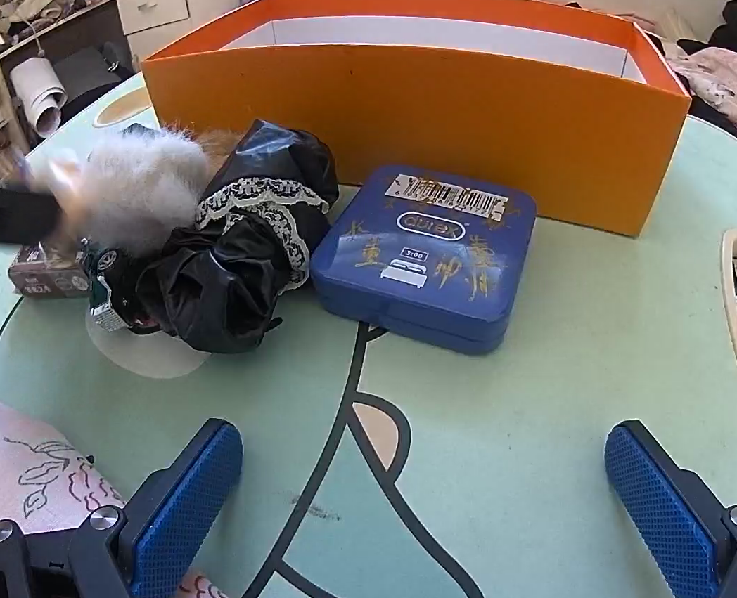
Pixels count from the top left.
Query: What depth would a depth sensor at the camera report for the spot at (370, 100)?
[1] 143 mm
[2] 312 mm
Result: 1
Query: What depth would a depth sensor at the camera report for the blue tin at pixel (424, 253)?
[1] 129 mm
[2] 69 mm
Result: 1
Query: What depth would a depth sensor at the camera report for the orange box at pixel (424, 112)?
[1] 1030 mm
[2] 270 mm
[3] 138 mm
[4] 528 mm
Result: 3
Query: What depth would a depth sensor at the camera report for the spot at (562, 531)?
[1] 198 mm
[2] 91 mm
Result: 2
